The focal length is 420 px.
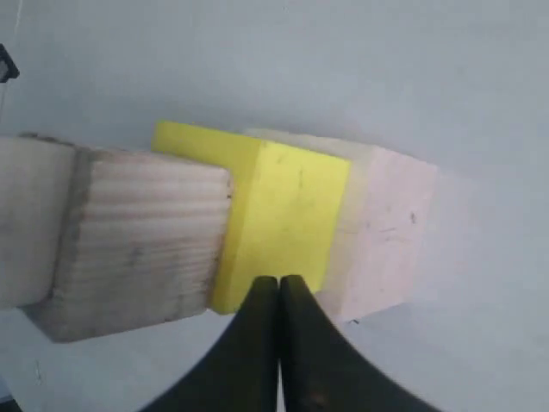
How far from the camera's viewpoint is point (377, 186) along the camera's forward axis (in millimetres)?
187

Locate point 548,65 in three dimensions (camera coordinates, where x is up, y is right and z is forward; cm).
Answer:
(6.9, 13.5, 20.9)

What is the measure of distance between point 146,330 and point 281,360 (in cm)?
32.9

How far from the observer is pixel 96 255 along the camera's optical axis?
109mm

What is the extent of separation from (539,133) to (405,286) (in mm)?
102

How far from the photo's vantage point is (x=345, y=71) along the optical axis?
28.1 centimetres

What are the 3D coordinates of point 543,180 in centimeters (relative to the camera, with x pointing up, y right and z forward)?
(1.2, 12.9, 20.6)

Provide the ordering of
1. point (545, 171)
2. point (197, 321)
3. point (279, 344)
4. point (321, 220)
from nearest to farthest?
point (279, 344) → point (321, 220) → point (545, 171) → point (197, 321)

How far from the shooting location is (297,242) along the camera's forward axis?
166mm

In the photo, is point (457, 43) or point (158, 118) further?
point (158, 118)

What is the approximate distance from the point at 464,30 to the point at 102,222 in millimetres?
221

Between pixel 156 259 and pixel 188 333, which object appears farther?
pixel 188 333

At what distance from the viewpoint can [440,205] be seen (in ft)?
0.773

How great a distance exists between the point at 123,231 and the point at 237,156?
4.6cm

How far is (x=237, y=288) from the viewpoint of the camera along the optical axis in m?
0.145

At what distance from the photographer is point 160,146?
17.1 centimetres

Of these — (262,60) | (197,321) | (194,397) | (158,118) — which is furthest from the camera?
(158,118)

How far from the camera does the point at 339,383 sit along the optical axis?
69 millimetres

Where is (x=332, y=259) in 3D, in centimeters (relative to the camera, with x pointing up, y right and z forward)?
(-2.3, 2.5, 18.5)

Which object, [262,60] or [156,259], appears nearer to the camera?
[156,259]

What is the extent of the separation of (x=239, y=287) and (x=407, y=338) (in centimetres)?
13.9

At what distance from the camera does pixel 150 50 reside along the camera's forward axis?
1.408 feet

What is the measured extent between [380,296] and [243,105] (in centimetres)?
19.5
